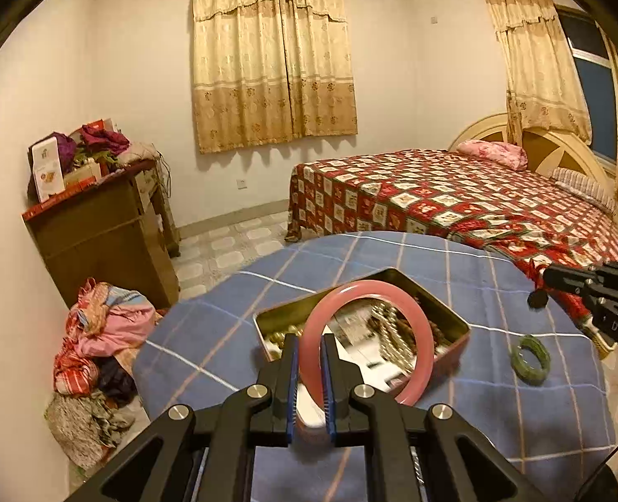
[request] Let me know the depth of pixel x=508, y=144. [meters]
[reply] 1.606
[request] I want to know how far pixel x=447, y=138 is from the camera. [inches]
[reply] 93.2
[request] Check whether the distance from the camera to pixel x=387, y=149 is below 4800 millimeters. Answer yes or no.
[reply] yes
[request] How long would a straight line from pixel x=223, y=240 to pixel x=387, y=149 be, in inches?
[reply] 80.2
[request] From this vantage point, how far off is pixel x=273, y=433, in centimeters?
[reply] 5.7
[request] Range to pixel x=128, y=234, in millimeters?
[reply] 903
